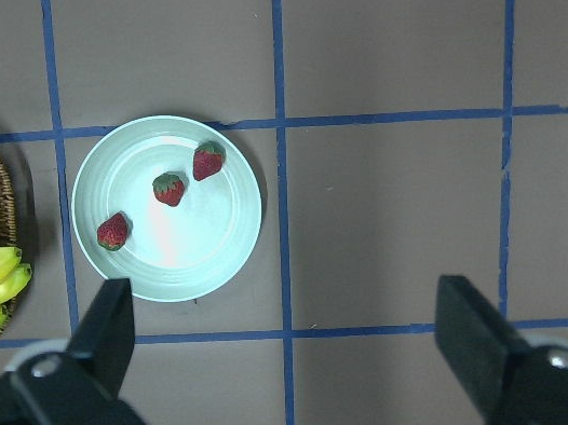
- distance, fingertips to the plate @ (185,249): 40.1 cm
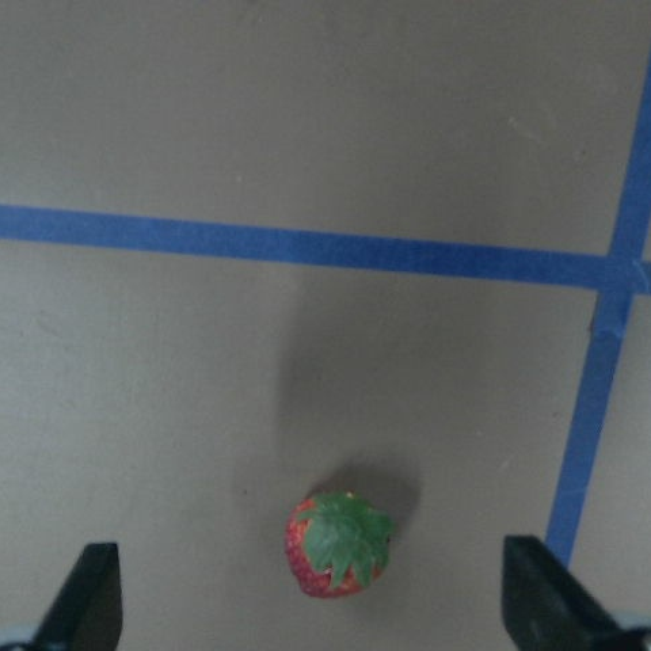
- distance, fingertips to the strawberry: 2.6 cm
